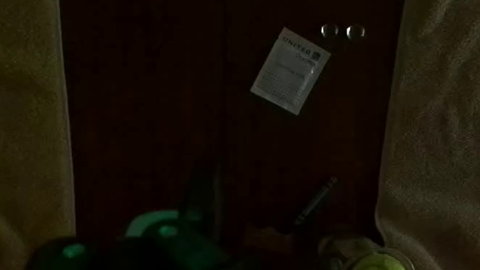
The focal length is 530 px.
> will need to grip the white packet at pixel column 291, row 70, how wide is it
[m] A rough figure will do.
0.06 m
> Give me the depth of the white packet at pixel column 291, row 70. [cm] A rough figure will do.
59 cm
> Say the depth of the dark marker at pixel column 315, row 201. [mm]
635 mm
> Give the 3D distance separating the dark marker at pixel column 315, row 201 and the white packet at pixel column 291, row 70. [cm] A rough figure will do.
16 cm
